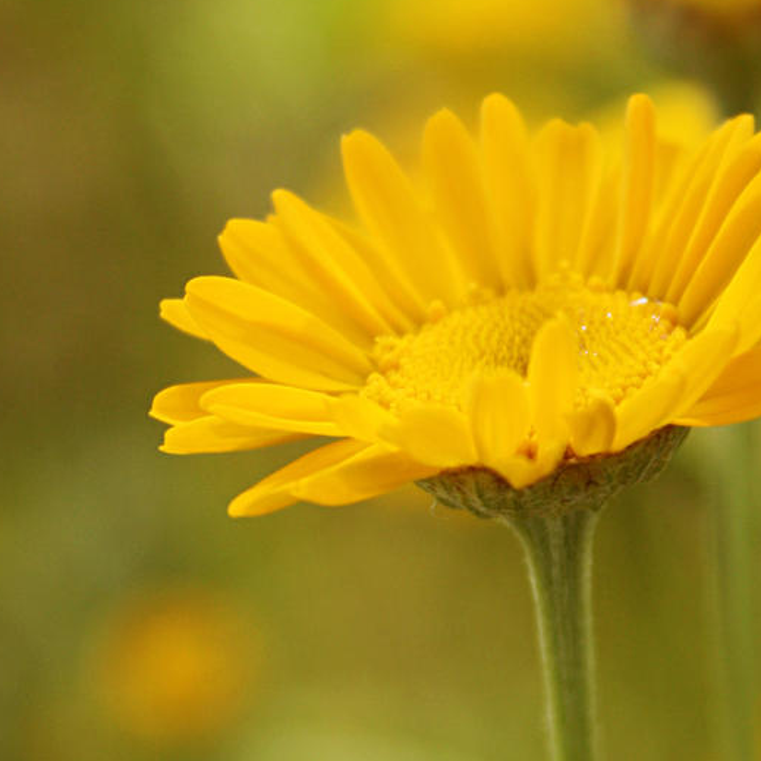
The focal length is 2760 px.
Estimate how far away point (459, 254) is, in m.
0.130
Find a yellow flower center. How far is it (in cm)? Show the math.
Location: (512, 333)
Edges: (377, 362), (679, 324)
Size in pixels = sqrt((679 - 377)**2 + (362 - 324)**2) = 304 px
True size ~ 1.4 cm
Distance from the camera = focal length * true size / size in pixels = 2760 * 1.4 / 304 = 12.7 cm
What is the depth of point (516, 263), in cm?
13.1
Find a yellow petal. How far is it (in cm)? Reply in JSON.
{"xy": [274, 336], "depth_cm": 12.4}
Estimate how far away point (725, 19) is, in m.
0.155
